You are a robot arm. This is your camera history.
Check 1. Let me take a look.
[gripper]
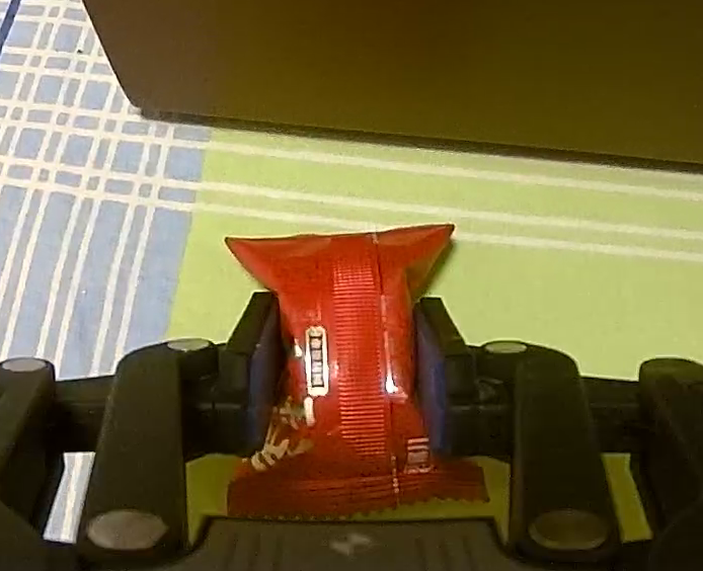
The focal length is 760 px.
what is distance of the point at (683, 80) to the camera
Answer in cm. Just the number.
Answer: 14.7
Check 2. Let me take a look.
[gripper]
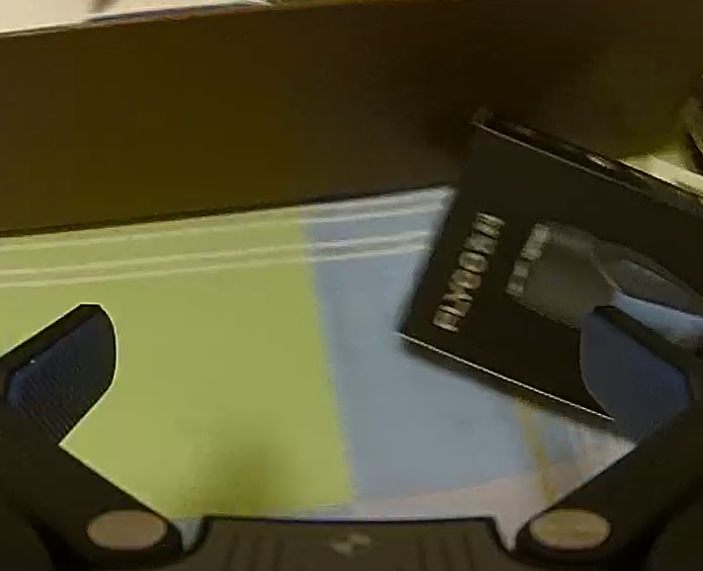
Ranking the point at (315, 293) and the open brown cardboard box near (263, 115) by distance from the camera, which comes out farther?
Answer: point at (315, 293)
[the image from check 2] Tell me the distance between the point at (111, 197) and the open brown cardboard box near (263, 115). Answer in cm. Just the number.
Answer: 7.6
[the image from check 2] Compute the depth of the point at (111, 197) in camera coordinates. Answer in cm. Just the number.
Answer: 28.3
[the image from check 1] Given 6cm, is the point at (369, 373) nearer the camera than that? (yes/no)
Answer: No
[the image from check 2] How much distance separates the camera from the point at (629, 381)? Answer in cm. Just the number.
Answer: 11.5
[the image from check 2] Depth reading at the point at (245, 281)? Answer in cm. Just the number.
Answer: 30.2
